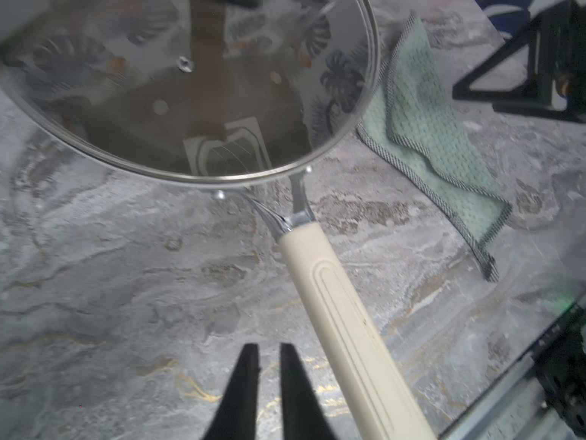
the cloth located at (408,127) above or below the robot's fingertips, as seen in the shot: above
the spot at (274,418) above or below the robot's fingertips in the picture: below
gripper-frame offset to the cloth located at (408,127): right: 18 centimetres, up: 4 centimetres and forward: 27 centimetres
